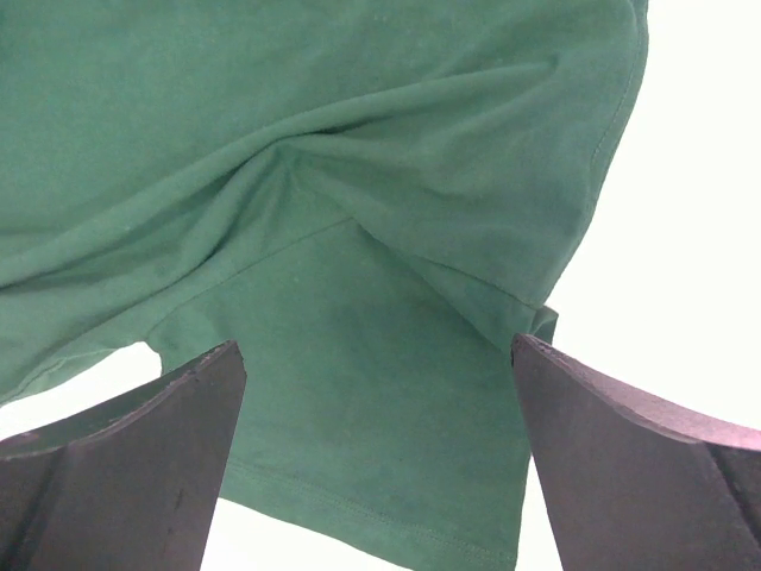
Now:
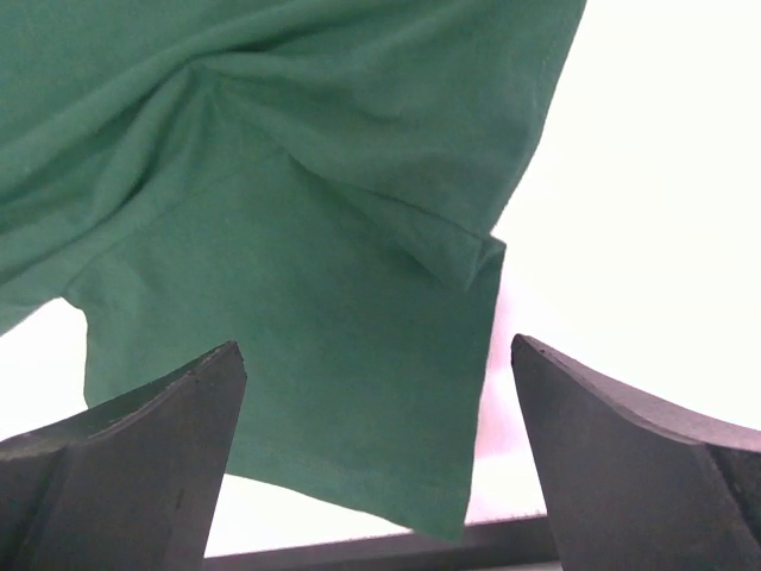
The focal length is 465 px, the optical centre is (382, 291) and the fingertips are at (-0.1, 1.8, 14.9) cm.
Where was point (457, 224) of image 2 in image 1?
[511, 294]
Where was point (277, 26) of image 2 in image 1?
[356, 114]
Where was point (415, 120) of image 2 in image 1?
[475, 198]
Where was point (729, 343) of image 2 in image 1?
out of view
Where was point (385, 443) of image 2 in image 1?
[433, 499]
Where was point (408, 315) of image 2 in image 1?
[462, 377]
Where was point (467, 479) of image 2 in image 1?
[514, 543]
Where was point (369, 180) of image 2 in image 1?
[429, 249]
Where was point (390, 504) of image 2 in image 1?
[436, 563]
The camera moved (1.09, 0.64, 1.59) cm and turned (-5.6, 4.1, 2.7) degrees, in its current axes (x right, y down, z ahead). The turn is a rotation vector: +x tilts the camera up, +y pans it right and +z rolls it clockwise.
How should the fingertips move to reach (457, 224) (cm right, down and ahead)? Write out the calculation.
Match in image 1: (511, 294)
Lens distortion: small
Corrected for the turn = (511, 294) rotated by (5.6, -4.1, -2.7) degrees = (475, 244)
Shift in y = 244 - 224 = 20 px
Pixels from centre = 244 - 291 = -47 px
Depth = (focal length * move down - pixels from centre * move ahead) / shift = (465 * 0.64 - (-47) * 1.59) / 20 = (297.6 - (-74.73)) / 20 = 372.33 / 20 = 18.6 cm
Right of the camera = (x - centre x) * depth / focal length = (457 - 382) * 18.6 / 465 = 3.0 cm
Down from the camera = (y - centre y) * depth / focal length = (224 - 291) * 18.6 / 465 = -2.7 cm
From the fingertips = (right, down, depth) - fingertips = (3.0, -2.7, 18.6) - (-0.1, 1.8, 14.9) = (3.1, -4.5, 3.7) cm
Between the fingers? no
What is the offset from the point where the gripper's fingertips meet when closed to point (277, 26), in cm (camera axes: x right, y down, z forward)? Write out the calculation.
Match in image 1: (356, 114)
Lens distortion: small
Corrected for the turn = (356, 114) rotated by (5.6, -4.1, -2.7) degrees = (311, 61)
Shift in y = 61 - 26 = 35 px
Pixels from centre = 61 - 291 = -230 px
Depth = (focal length * move down - pixels from centre * move ahead) / shift = (465 * 0.64 - (-230) * 1.59) / 35 = (297.6 - (-365.7)) / 35 = 663.3 / 35 = 19.0 cm
Right of the camera = (x - centre x) * depth / focal length = (277 - 382) * 19.0 / 465 = -4.3 cm
Down from the camera = (y - centre y) * depth / focal length = (26 - 291) * 19.0 / 465 = -10.8 cm
From the fingertips = (right, down, depth) - fingertips = (-4.3, -10.8, 19.0) - (-0.1, 1.8, 14.9) = (-4.2, -12.6, 4.1) cm
Between the fingers? no
